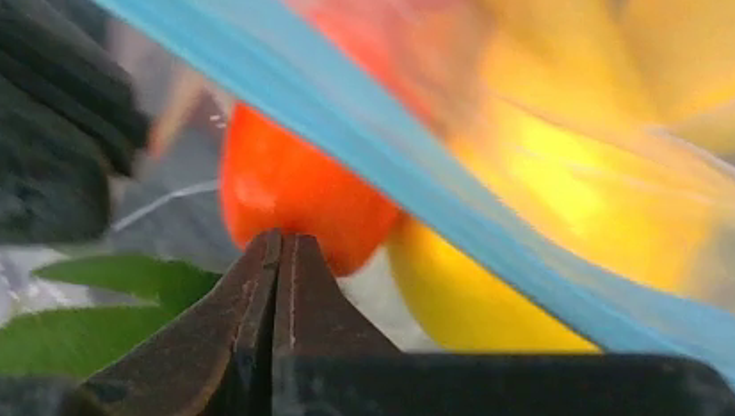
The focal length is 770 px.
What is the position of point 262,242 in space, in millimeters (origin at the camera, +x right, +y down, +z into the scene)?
(-18, 6, 133)

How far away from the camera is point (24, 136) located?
0.063 metres

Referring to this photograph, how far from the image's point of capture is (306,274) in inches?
4.60

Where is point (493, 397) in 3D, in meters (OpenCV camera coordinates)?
(0.005, 0.008, 0.035)

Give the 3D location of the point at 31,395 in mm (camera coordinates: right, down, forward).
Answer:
(-15, 8, 33)

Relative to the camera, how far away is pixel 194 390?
0.242 feet

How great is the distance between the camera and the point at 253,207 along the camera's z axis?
14.8 centimetres

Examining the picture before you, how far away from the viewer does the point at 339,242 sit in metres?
0.155

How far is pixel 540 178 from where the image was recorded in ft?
0.572

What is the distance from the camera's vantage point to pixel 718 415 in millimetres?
35

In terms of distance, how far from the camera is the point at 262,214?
0.148m

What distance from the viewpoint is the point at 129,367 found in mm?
82
